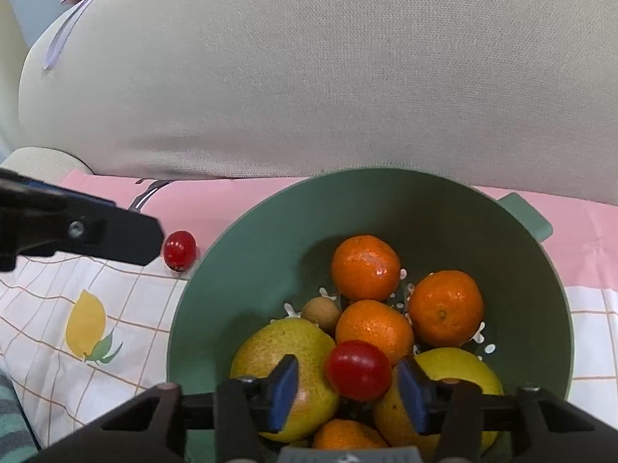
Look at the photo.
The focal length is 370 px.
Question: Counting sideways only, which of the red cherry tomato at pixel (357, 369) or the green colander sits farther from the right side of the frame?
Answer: the red cherry tomato

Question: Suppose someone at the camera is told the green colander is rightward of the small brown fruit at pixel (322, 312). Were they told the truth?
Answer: yes

